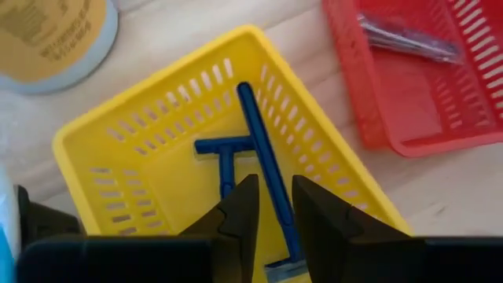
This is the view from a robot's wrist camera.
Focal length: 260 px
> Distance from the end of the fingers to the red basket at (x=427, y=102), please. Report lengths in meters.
0.134 m.
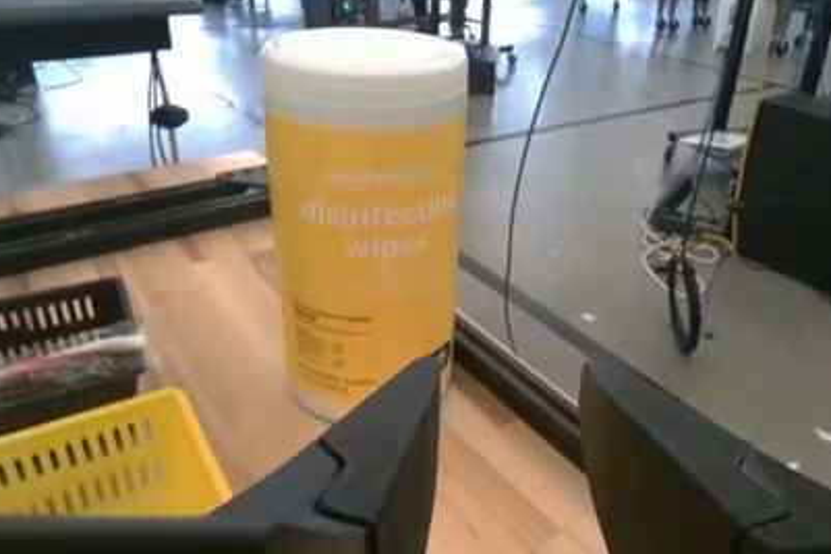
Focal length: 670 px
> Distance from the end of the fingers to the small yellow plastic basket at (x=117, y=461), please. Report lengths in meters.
0.300 m.
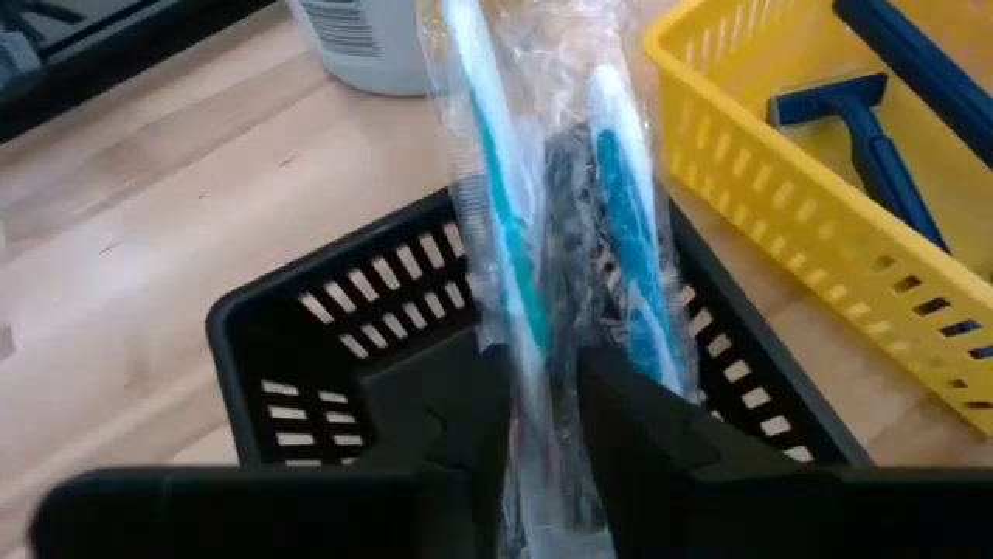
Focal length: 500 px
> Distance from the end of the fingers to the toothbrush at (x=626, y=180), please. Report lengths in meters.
0.044 m.
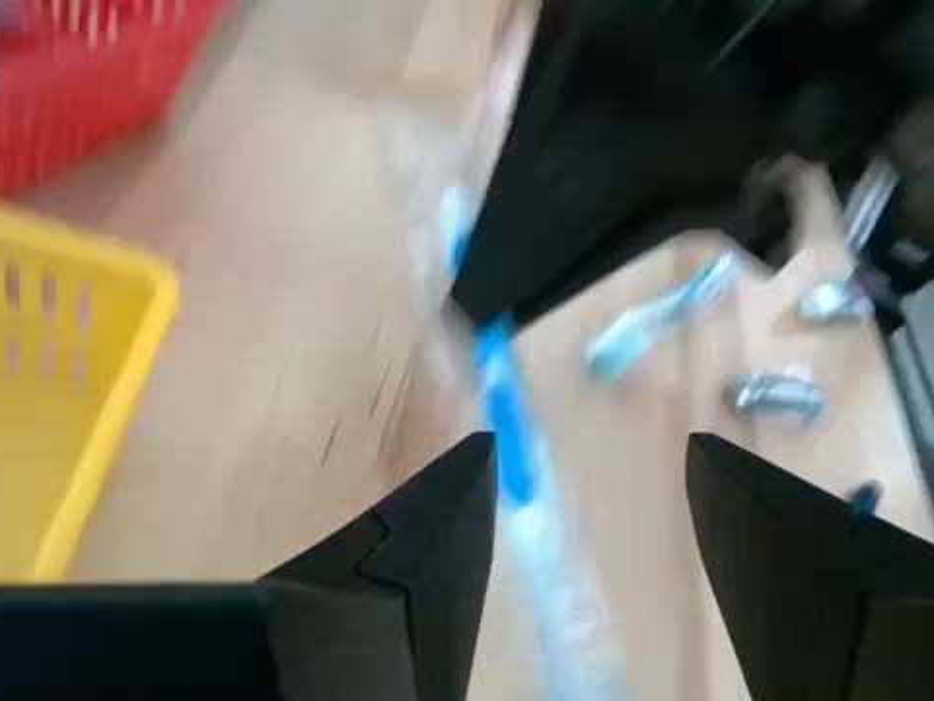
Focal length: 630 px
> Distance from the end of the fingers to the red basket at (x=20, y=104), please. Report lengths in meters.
0.178 m.
